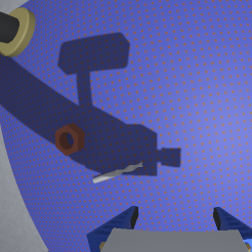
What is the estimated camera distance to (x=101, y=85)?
0.840 feet

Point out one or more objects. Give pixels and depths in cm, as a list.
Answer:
- nut [63, 140]: 27.3 cm

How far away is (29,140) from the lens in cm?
30.4

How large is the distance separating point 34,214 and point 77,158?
179 mm

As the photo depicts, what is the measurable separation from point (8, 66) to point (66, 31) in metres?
0.138

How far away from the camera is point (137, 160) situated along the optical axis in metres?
0.255

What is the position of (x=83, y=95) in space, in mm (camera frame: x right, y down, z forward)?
(-61, -43, 265)

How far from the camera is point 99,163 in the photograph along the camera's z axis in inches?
10.66

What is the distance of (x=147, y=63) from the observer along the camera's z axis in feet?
0.775

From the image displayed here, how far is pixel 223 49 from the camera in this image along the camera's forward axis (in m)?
0.207

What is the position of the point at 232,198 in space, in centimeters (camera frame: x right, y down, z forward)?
(14.9, 10.3, 22.4)

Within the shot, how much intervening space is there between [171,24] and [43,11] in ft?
0.723

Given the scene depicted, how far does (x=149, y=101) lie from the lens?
0.791ft

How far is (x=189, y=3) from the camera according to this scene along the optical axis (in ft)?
0.694
